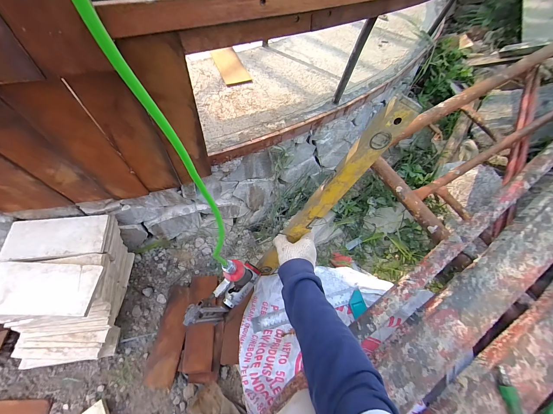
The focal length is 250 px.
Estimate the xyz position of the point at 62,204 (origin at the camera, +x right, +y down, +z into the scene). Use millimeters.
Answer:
(-480, -6, 572)

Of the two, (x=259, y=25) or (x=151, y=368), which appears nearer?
(x=259, y=25)

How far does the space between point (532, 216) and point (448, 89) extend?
2.995 feet

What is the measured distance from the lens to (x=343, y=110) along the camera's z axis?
2.419 ft

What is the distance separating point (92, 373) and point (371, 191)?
101.5 centimetres

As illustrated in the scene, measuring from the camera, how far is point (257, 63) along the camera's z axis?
0.825 meters

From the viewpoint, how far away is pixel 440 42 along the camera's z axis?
132.1 centimetres

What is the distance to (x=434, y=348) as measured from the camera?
0.499 m

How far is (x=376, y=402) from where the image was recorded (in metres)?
0.328

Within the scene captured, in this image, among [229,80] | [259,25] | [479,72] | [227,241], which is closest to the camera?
[259,25]

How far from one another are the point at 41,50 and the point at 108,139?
0.180 meters

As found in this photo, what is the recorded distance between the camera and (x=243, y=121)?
66.1 centimetres

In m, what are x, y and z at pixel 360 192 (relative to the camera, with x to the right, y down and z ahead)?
(0.326, -0.058, 0.986)

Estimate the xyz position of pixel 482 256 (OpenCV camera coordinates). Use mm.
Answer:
(459, 110, 567)

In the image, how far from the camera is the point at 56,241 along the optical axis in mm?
572

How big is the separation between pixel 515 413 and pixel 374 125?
0.548m

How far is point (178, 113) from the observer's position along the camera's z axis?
16.91 inches

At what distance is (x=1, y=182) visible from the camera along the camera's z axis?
462 millimetres

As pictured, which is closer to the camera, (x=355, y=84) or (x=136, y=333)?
(x=136, y=333)

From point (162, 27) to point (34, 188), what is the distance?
1.445 feet

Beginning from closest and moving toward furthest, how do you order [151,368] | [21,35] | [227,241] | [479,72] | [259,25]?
[21,35] → [259,25] → [151,368] → [227,241] → [479,72]

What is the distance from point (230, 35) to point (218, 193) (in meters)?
0.438
